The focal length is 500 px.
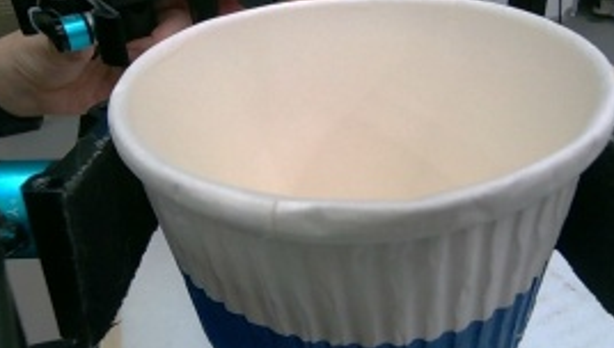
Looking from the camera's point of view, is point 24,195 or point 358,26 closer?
point 24,195

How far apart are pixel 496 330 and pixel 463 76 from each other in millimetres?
48

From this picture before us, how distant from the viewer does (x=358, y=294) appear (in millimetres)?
58

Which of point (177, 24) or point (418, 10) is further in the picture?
point (177, 24)

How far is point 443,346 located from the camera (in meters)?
0.065

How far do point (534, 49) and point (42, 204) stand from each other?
0.082m

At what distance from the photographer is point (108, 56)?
210 mm

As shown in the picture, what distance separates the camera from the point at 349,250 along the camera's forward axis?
2.11 inches

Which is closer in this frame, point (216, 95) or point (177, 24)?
point (216, 95)

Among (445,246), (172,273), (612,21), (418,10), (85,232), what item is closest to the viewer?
(445,246)

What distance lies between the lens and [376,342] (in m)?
0.063

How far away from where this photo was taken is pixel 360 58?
0.100 m

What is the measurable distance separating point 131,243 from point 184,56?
0.035m

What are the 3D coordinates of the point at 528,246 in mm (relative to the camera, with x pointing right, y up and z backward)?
(28, -9, -63)

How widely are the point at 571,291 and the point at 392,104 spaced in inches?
9.92

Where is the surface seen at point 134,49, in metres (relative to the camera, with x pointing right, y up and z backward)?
(-0.099, 0.072, -0.281)

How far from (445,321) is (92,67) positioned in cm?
28.5

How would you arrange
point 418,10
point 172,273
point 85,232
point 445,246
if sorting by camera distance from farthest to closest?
point 172,273 > point 418,10 > point 85,232 > point 445,246

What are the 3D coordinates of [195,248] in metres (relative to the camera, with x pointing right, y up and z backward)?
(-0.014, -0.010, -0.065)

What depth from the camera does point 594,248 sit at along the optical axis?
0.273ft

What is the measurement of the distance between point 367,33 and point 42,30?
18.0cm

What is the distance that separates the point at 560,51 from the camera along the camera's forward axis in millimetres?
80

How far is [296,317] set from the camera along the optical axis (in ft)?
0.205
